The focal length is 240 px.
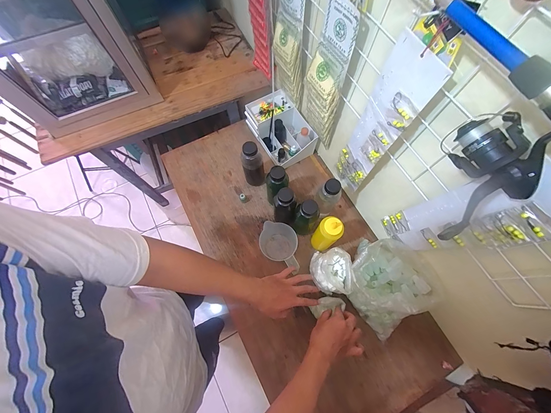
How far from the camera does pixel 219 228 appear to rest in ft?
2.45

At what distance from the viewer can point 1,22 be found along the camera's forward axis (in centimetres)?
69.6

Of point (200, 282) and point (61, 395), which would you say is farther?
point (200, 282)

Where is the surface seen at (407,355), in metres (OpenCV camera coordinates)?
(0.352, 0.398, 0.630)

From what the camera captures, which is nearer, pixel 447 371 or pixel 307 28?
pixel 307 28

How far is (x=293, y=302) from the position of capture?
56.2 cm

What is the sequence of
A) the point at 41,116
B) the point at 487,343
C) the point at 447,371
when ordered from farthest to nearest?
the point at 41,116 → the point at 447,371 → the point at 487,343

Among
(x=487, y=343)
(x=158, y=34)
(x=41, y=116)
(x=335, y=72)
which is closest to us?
(x=335, y=72)

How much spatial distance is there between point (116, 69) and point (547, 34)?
956mm

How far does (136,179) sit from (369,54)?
1.00m

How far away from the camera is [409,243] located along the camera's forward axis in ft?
1.91

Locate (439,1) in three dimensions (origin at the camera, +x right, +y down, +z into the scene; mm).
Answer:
(180, -225, 259)

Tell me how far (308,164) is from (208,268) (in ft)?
1.70

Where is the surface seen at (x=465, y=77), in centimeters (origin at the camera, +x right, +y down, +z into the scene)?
(26.1, -17.8, 32.5)

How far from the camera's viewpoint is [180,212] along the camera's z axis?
4.924ft

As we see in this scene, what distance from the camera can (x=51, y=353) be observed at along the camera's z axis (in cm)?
20.8

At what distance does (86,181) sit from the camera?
149.7 cm

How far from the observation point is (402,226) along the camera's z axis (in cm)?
56.8

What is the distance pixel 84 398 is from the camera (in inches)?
8.66

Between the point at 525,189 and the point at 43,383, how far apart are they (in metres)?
0.51

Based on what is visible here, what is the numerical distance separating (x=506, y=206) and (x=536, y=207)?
2.9cm

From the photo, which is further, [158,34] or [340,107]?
[158,34]

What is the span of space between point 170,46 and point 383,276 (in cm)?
110.2
